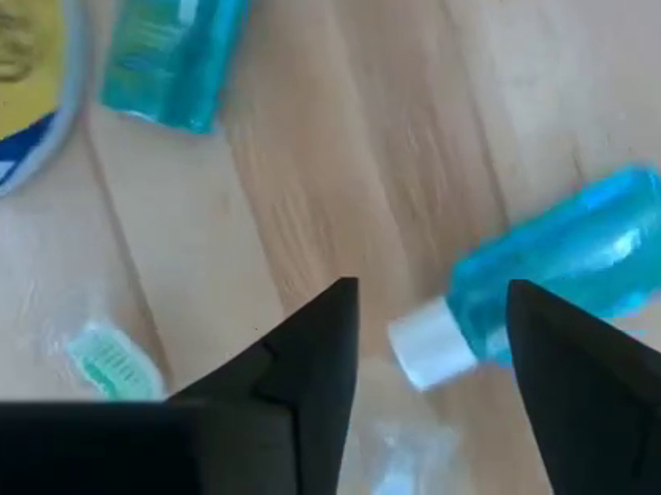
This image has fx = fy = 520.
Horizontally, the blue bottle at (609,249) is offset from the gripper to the right.
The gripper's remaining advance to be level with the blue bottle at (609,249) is 34 millimeters.
